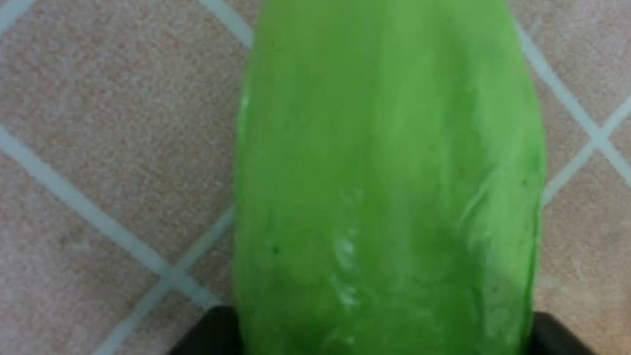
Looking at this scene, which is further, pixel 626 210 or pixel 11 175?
pixel 626 210

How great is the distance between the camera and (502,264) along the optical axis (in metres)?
0.10

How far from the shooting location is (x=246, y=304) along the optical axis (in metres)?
0.10

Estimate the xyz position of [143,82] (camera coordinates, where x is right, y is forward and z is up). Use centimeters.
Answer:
(-3.0, 11.7, 1.6)

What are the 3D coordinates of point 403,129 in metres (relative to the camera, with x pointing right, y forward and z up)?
(0.012, 0.092, 0.007)

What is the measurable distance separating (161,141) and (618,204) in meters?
0.10

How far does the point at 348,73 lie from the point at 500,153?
2.5 cm

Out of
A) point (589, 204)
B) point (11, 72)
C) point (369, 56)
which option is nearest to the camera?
point (369, 56)

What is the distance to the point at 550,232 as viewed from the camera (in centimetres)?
14.5

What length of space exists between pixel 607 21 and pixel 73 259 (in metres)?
0.12

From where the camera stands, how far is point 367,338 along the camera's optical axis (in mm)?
93

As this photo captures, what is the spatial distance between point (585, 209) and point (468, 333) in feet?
0.22

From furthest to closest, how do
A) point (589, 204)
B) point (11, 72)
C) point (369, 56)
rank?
point (589, 204), point (11, 72), point (369, 56)

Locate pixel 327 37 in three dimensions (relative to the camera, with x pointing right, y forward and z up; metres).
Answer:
(0.002, 0.093, 0.020)

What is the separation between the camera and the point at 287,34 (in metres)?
0.10

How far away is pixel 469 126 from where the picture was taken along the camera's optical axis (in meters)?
0.09

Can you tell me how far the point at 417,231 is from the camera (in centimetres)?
9.2

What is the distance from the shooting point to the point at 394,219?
0.09 m

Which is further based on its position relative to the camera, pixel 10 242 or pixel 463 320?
pixel 10 242

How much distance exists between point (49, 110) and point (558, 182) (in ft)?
0.34

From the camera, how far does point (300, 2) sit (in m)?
0.10
